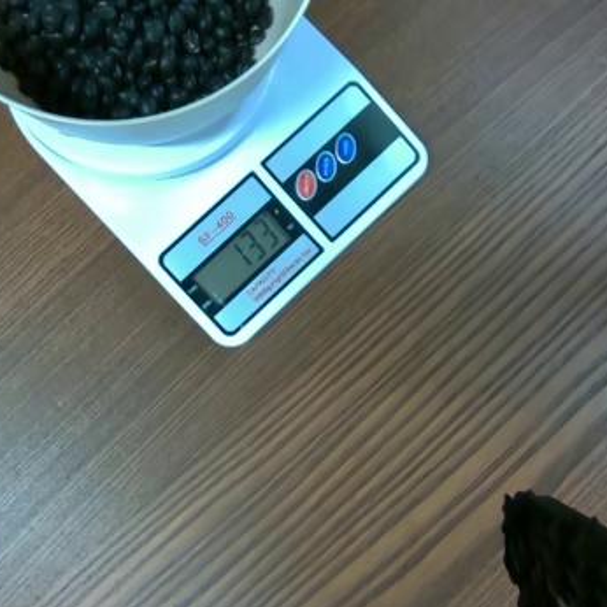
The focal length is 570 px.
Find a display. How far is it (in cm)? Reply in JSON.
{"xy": [260, 239], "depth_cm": 29.5}
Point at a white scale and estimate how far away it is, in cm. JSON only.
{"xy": [237, 207], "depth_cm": 29.2}
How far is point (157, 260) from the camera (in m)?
0.289
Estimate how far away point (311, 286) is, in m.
0.312
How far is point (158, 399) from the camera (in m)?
0.306
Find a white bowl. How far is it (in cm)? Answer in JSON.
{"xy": [181, 121], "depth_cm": 22.7}
